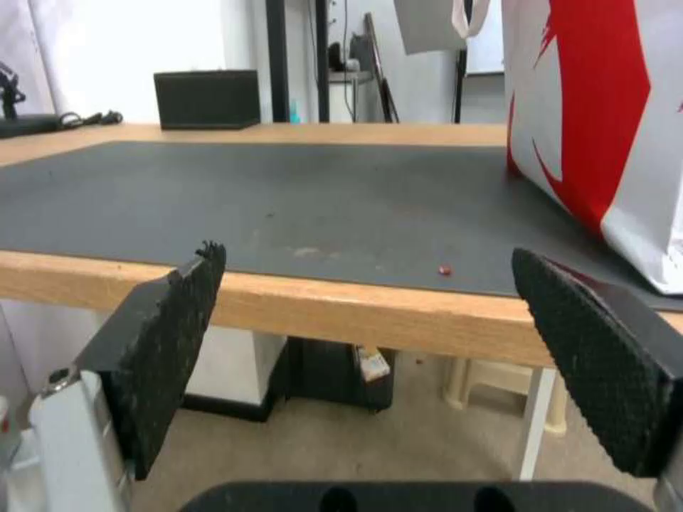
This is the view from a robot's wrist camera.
### How much distance lies between the tiny red crumb located at (445, 270) and pixel (301, 468), point to point in cm? Use a full sentence.
The tiny red crumb located at (445, 270) and pixel (301, 468) are 94.7 cm apart.

### quick check: the tiny red crumb located at (445, 270) or pixel (611, 439) closer to cam? Use a full sentence.
Looking at the tiny red crumb located at (445, 270) and pixel (611, 439), what sits nearer the lens is pixel (611, 439).

### Next, the distance between pixel (277, 284) and pixel (146, 335). Give it in cm. Use a full sentence.
A string stretched from pixel (277, 284) to pixel (146, 335) would measure 17.9 cm.

### Say which is nearer to the lens: pixel (146, 335) or pixel (538, 301). Use a full sentence.
For pixel (146, 335) versus pixel (538, 301), closer to the camera is pixel (146, 335).

### Looking at this photo, is pixel (50, 39) farther from the camera than pixel (277, 284)?
yes

### Pixel (611, 439) and pixel (492, 289): distance in cm? Use a full sentence.
Pixel (492, 289) lies at a distance from pixel (611, 439) of about 16.7 cm.

### Any idea how far pixel (538, 301) is from pixel (50, 39) in cm? Use a full sentence.
The segment joining pixel (538, 301) and pixel (50, 39) has a length of 129.5 cm.

### Pixel (492, 289) — depth in cm? Tell me briefly.
The z-distance from the camera to pixel (492, 289) is 24.4 cm.

